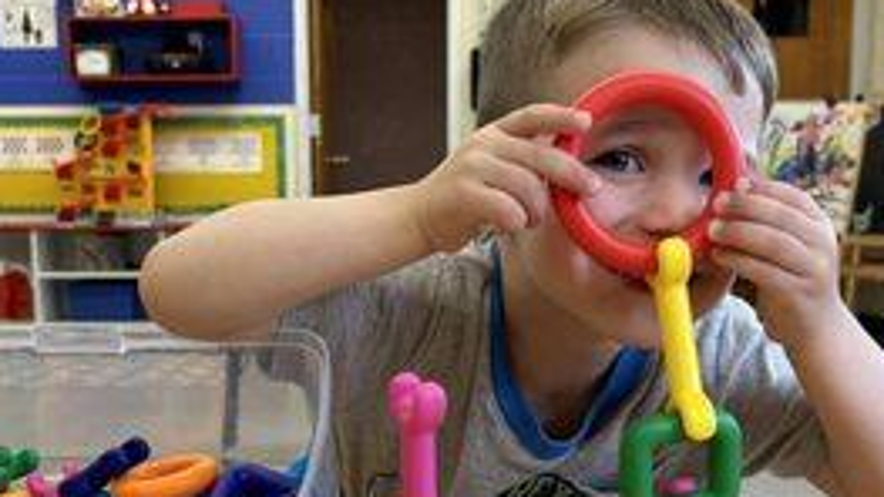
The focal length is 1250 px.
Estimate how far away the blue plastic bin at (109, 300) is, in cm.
582.8
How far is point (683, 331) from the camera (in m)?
0.56
